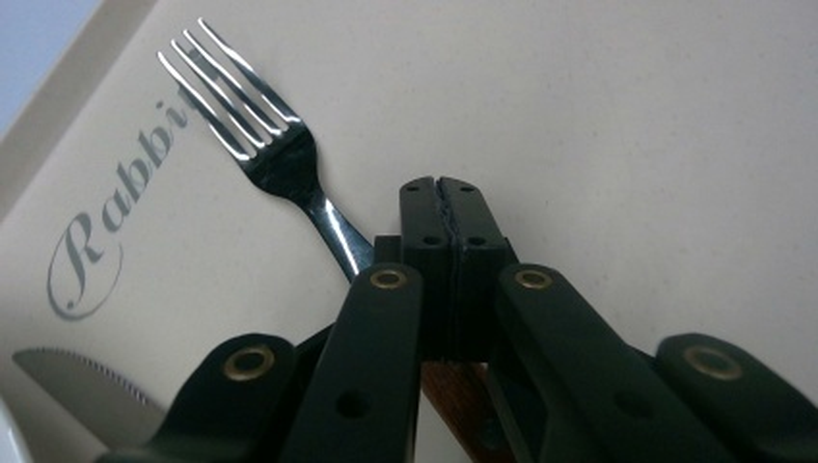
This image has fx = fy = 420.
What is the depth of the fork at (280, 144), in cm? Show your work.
Physical size ≈ 2.3 cm
Endpoints: (246, 171), (305, 125)
Apparent size = √((305 − 246)² + (171 − 125)²) = 75 px
Depth = focal length × physical size ÷ apparent size = 420 × 2.3 ÷ 75 = 12.9 cm
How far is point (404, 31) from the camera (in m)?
0.133
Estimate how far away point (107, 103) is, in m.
0.153
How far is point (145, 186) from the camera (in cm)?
13.7
